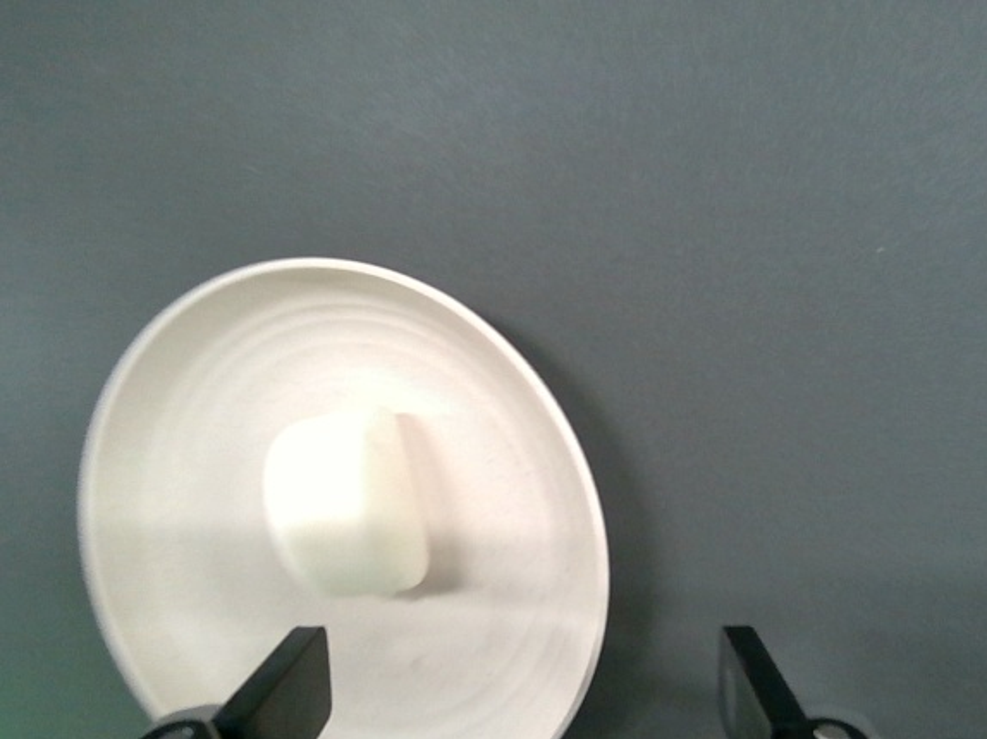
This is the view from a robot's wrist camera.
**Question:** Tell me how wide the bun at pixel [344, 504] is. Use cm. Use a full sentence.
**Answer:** Measured across, the bun at pixel [344, 504] comes to 4.8 cm.

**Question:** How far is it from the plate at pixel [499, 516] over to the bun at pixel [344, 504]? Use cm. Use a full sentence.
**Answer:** The real-world distance between the plate at pixel [499, 516] and the bun at pixel [344, 504] is approximately 5.4 cm.

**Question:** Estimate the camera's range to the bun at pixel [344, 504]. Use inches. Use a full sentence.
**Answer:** The bun at pixel [344, 504] sits 8.0 in from the camera.

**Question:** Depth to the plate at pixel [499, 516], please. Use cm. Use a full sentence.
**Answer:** Along the camera's viewing axis, the plate at pixel [499, 516] is 23.1 cm out.

